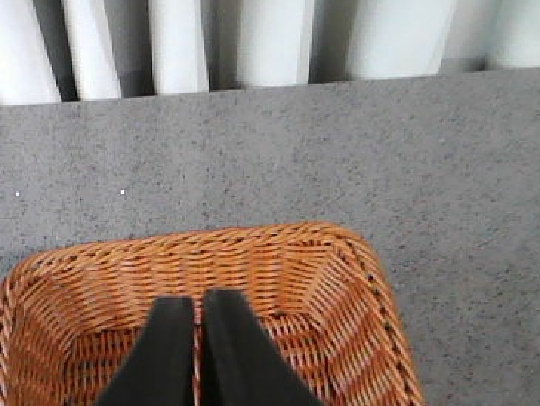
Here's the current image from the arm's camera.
Point x=213, y=393 and point x=323, y=310 differ in depth, and the closer of them is point x=213, y=393.
The camera is separated from point x=17, y=225 by 0.564m.
Looking through the camera, point x=88, y=331 is about 0.497m away.
Point x=355, y=271 appears at a camera distance of 0.475m.
From the lens, point x=111, y=135 is about 0.627m away.
Point x=366, y=80 appears at a camera distance of 0.685m.
A string stretched from point x=17, y=225 to point x=366, y=80 would measure 0.342m.
